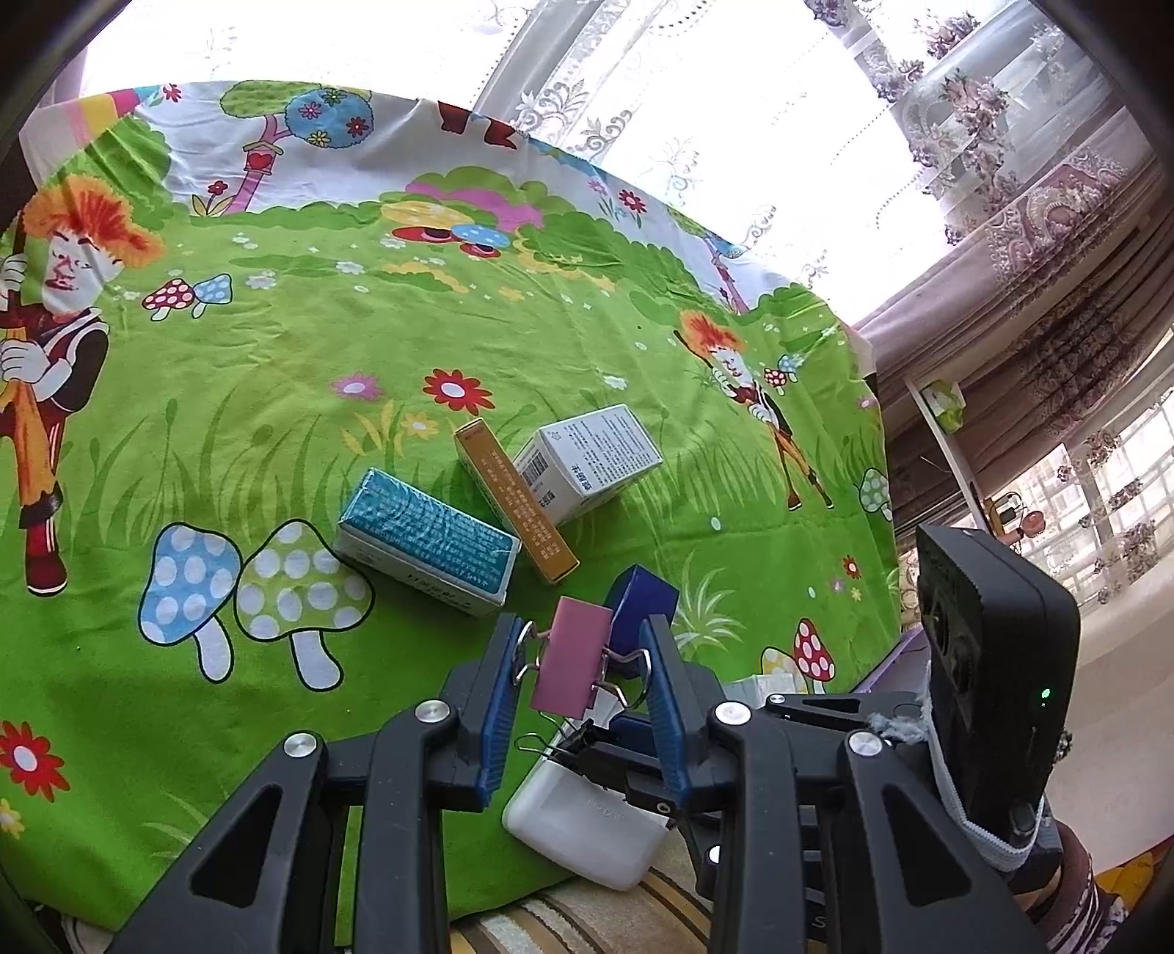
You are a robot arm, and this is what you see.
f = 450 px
the blue-topped box located at (393, 528) - width ... 3 cm.
closer one (the blue-topped box located at (393, 528), the white box located at (572, 465)) ... The blue-topped box.
range the white box located at (572, 465) to the blue-topped box located at (393, 528) ... 8 cm.
